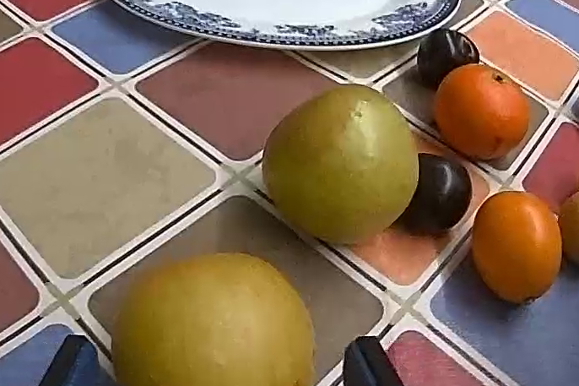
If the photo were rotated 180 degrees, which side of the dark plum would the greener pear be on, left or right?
right
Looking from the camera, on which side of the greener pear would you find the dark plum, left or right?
right
